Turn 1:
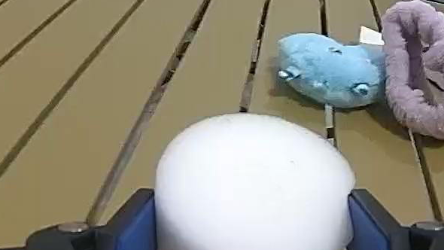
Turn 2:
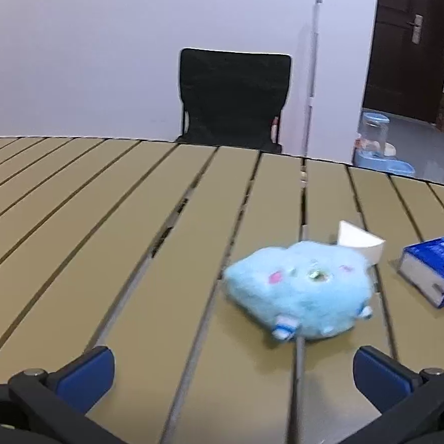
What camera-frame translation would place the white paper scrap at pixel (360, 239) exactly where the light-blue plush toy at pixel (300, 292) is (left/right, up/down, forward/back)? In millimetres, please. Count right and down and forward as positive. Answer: (-64, 33, -86)
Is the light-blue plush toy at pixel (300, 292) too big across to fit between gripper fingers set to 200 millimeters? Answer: No
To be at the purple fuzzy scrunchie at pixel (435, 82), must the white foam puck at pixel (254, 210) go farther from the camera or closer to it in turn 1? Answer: farther
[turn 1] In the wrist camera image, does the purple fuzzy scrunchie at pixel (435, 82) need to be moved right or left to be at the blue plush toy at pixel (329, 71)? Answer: left
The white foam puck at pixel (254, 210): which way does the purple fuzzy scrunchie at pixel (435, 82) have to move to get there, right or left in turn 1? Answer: left
